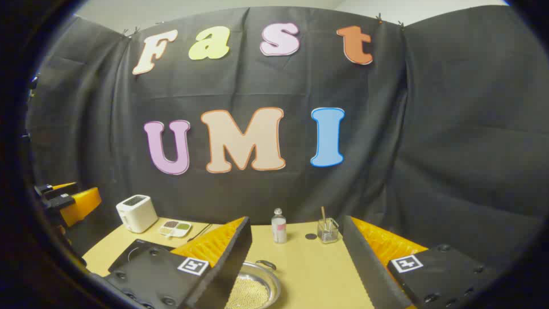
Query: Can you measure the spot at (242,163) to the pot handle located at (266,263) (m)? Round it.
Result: 0.50
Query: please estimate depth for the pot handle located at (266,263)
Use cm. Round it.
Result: 55
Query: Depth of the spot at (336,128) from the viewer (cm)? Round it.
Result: 81
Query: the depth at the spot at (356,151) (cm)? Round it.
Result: 82
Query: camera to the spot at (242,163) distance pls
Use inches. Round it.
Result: 33
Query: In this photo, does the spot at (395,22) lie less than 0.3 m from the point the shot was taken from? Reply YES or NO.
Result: NO
